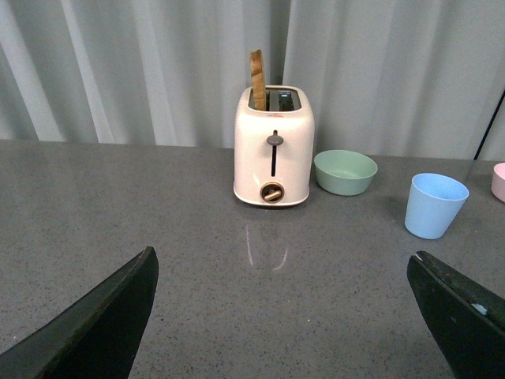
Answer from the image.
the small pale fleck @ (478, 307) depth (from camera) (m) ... 0.073
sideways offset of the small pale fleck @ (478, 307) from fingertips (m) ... 0.044 right
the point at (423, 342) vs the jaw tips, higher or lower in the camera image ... lower
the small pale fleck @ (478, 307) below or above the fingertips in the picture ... below
